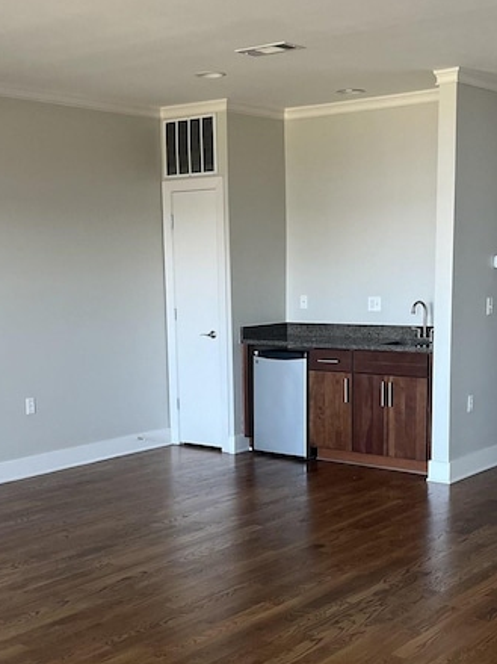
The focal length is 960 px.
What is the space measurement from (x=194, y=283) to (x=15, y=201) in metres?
1.61

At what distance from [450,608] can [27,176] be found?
13.5 feet

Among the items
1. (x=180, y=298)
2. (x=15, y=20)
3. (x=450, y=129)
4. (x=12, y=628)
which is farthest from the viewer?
(x=180, y=298)

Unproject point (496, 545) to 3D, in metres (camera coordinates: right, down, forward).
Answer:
(1.29, 1.12, 4.99)

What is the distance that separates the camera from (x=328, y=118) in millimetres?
7631

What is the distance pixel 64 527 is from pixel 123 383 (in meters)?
2.09

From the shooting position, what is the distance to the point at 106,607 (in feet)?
13.6

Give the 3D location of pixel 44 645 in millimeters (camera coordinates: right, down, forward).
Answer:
(-818, 1253, 3745)

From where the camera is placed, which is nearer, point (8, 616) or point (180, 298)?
point (8, 616)

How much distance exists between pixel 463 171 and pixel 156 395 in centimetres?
295

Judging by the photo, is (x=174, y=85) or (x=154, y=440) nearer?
(x=174, y=85)

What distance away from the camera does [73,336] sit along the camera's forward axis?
6973 millimetres

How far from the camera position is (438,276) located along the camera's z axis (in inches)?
249

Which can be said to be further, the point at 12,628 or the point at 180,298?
the point at 180,298

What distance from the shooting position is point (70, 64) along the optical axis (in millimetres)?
5705

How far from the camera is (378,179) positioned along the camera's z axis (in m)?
7.39

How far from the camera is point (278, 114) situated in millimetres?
7740

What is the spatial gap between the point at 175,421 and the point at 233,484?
151 cm

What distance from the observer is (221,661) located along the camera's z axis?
11.7 feet

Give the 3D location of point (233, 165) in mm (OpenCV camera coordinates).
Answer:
(-116, -1230, 7327)

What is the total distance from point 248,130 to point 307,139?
0.56 meters

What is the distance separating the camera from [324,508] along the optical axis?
578cm

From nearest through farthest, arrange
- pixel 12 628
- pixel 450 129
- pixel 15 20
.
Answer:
pixel 12 628, pixel 15 20, pixel 450 129
